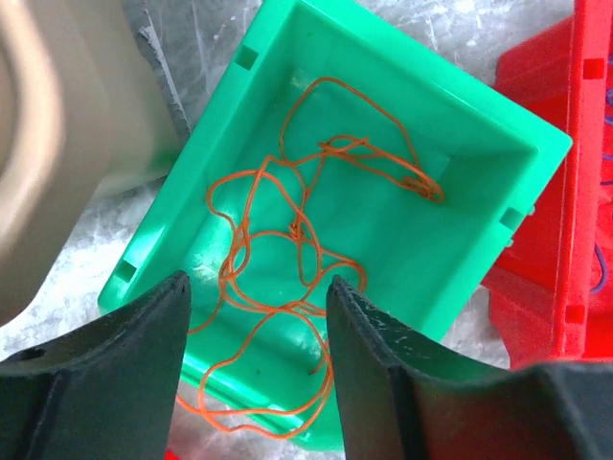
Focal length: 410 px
Is the spot at (510, 352) farther from the camera than the spot at (259, 77), or is it the other way around? -> The spot at (510, 352).
Roughly how far is the spot at (444, 96) from the spot at (397, 382) in the actual scene? -> 116 millimetres.
If you measured from the camera, would the spot at (397, 382) or the spot at (558, 162) be closer? -> The spot at (397, 382).
Guess how far the spot at (97, 241) is from the lens. -> 225 millimetres.
